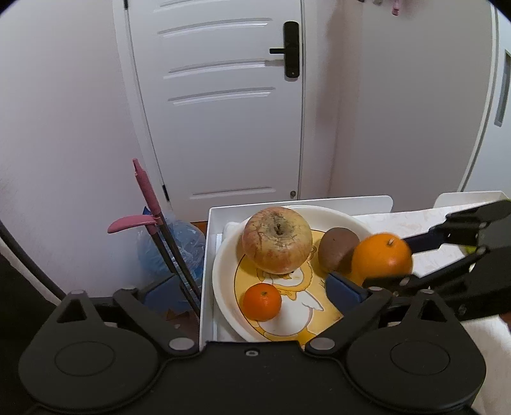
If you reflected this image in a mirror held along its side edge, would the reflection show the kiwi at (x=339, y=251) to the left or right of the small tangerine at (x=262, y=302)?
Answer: Left
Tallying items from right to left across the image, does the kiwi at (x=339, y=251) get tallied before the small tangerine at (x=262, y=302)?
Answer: Yes
